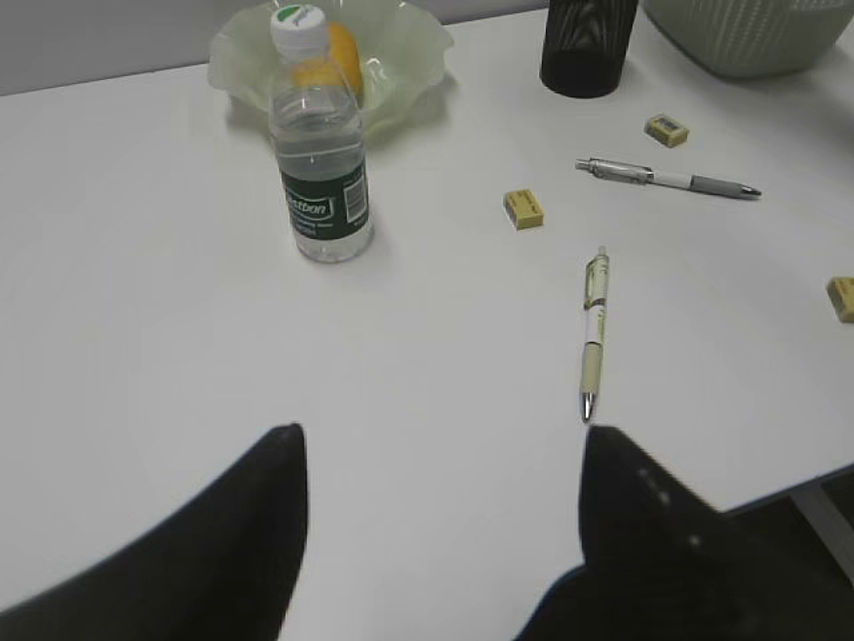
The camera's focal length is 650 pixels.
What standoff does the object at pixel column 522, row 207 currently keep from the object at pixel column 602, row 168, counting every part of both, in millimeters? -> 58
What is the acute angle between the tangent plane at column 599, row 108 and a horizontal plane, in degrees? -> 0
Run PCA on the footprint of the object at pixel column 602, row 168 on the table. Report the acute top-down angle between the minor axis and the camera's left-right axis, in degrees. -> 72
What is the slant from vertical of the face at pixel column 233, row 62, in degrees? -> 45
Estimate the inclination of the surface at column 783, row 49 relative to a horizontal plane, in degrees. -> 78
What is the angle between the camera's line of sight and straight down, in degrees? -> 40
